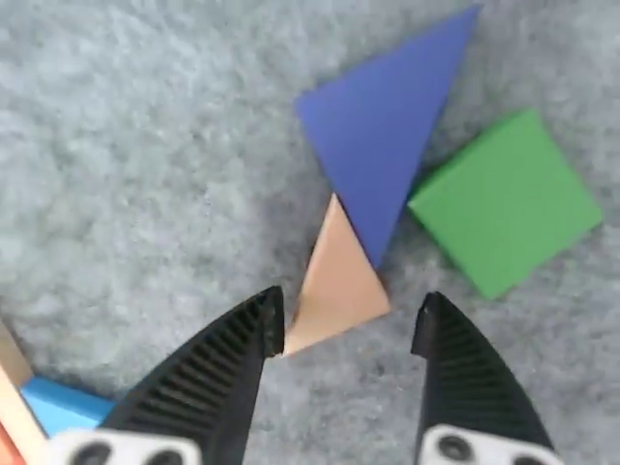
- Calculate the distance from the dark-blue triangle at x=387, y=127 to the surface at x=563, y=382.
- approx. 9.3 centimeters
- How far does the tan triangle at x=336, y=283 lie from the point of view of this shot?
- approx. 12.2 centimeters
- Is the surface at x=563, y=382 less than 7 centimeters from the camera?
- nope
